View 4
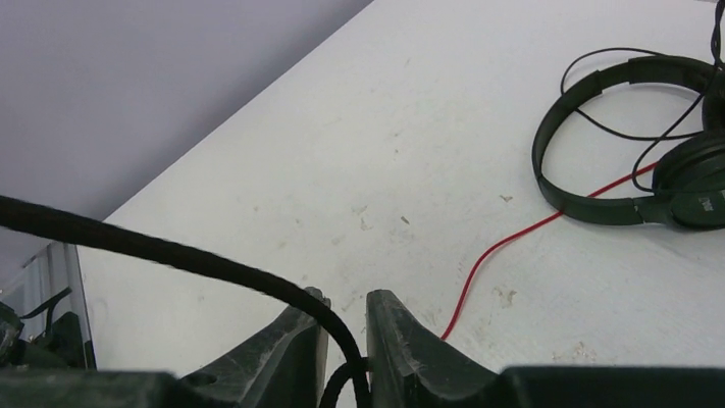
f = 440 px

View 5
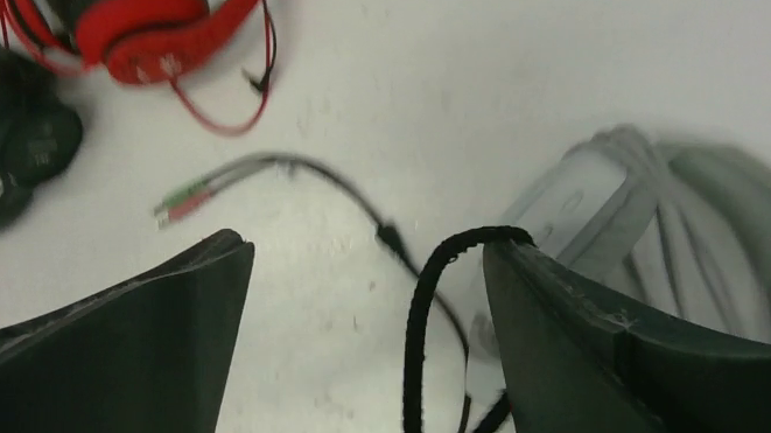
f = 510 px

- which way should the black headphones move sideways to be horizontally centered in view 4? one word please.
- left
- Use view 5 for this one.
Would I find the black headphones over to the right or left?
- left
